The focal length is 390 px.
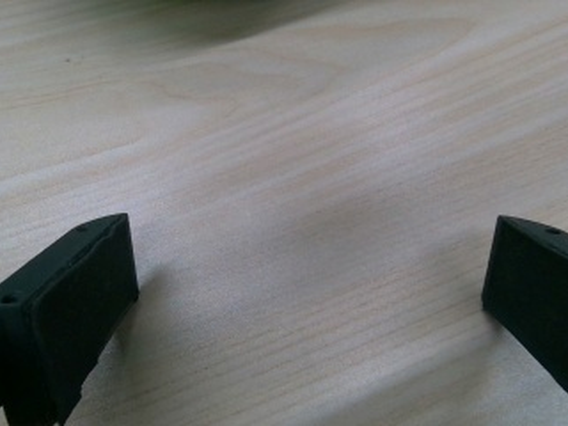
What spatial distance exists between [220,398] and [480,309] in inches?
2.70

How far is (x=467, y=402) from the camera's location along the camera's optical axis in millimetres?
90

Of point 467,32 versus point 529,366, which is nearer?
point 529,366

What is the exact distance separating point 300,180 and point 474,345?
0.207 ft

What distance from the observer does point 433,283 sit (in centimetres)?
10.3

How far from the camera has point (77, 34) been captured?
0.470ft

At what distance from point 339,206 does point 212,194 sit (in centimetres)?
3.8

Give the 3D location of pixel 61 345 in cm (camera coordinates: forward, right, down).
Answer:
(6.4, -3.8, 2.2)

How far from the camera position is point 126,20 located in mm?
147

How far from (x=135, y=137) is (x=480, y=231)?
0.354 feet

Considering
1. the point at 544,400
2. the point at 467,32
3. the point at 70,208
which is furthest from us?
the point at 467,32

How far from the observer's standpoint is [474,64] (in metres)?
0.138

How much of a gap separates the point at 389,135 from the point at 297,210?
0.040m

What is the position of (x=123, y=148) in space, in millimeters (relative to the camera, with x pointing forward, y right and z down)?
(121, -51, -21)

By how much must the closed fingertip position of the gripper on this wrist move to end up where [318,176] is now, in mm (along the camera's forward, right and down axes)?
(3, 4, -18)

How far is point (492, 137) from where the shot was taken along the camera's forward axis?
0.407 ft

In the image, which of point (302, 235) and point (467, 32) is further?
point (467, 32)

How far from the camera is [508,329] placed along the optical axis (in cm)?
9.1

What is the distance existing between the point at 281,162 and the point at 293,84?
0.032 meters

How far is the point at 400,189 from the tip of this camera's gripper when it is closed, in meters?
0.031

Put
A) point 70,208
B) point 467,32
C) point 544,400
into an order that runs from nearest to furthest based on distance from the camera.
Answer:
point 544,400
point 70,208
point 467,32

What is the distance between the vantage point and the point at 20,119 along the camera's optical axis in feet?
0.411

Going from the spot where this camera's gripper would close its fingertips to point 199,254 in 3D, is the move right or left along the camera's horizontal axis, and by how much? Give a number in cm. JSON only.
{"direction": "left", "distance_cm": 3.0}

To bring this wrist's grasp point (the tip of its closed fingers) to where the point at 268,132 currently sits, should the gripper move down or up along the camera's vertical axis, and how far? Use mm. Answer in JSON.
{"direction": "up", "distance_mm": 33}

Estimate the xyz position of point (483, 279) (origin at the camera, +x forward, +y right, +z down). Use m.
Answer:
(0.104, 0.053, 0.018)

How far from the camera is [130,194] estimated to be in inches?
4.46
